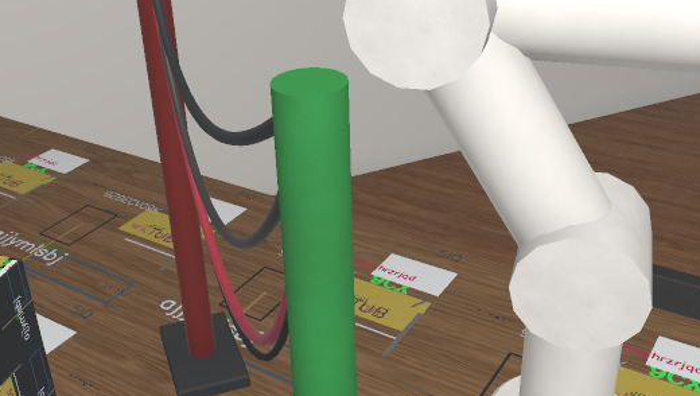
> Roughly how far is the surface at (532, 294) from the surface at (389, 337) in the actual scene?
11.0 inches
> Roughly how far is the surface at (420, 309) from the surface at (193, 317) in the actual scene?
9.8 inches
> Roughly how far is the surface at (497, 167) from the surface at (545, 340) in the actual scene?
5.2 inches
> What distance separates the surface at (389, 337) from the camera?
33.5 inches
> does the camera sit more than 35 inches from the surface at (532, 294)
No
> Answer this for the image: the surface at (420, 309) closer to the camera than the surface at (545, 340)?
No
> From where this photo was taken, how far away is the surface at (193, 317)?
30.7 inches
